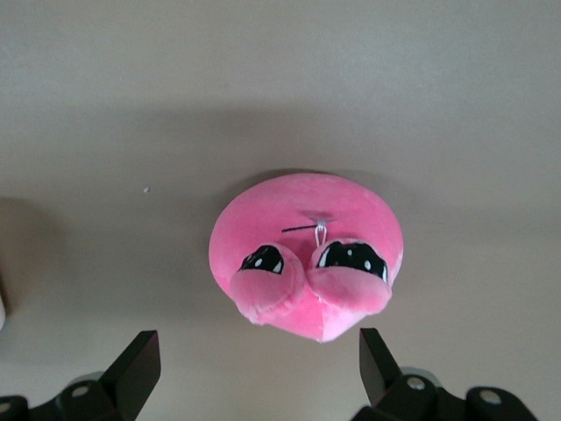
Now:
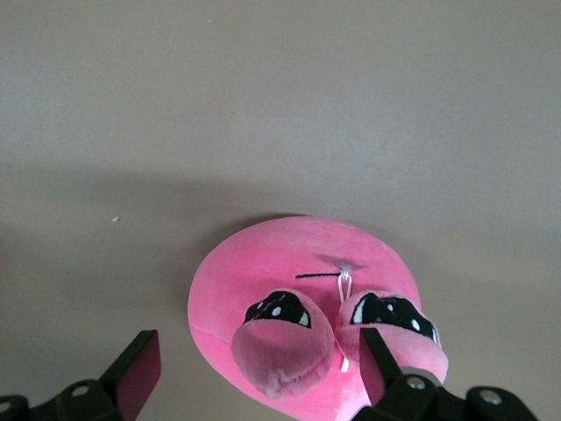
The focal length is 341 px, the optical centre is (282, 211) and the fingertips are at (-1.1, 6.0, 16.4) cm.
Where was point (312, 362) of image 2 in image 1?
[279, 298]
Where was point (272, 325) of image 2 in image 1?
[252, 274]
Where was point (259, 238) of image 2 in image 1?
[255, 200]
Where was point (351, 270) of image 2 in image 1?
[326, 222]
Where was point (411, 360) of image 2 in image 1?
[355, 293]
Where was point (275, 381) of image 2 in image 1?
[254, 312]
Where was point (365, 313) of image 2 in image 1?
[328, 258]
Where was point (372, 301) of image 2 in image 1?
[335, 248]
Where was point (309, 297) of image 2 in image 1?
[288, 248]
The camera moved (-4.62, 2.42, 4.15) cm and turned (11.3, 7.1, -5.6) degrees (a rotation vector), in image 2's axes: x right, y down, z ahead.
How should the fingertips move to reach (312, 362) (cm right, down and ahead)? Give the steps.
Same point in image 1: (279, 298)
Lens distortion: small
Without the rotation = (279, 298) rotated by (-11.3, -7.1, 5.6) degrees = (222, 373)
Shift in x = 222 - 312 = -90 px
Pixels from centre = 222 - 282 = -60 px
Depth = (focal length · move right - pixels from centre · move ahead) / shift = (341 · (-4.62) - (-60) · 4.15) / (-90) = (-1575.42 - (-249)) / (-90) = -1326.42 / (-90) = 14.7 cm
Right of the camera = (x - centre x) · depth / focal length = (312 - 282) · 14.7 / 341 = 1.3 cm
Down from the camera = (y - centre y) · depth / focal length = (362 - 211) · 14.7 / 341 = 6.5 cm
From the fingertips = (right, down, depth) - fingertips = (1.3, 6.5, 14.7) - (-1.1, 6.0, 16.4) = (2.4, 0.5, -1.7) cm
Between the fingers? maybe
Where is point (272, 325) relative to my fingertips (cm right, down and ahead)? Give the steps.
Same point in image 1: (252, 274)
Lens distortion: small
Without the rotation = (252, 274) rotated by (-11.3, -7.1, 5.6) degrees = (196, 344)
Shift in x = 196 - 272 = -76 px
Pixels from centre = 196 - 282 = -86 px
Depth = (focal length · move right - pixels from centre · move ahead) / shift = (341 · (-4.62) - (-86) · 4.15) / (-76) = (-1575.42 - (-356.9)) / (-76) = -1218.52 / (-76) = 16.0 cm
Right of the camera = (x - centre x) · depth / focal length = (272 - 282) · 16.0 / 341 = -0.5 cm
Down from the camera = (y - centre y) · depth / focal length = (325 - 211) · 16.0 / 341 = 5.3 cm
From the fingertips = (right, down, depth) - fingertips = (-0.5, 5.3, 16.0) - (-1.1, 6.0, 16.4) = (0.6, -0.7, -0.4) cm
Between the fingers? yes
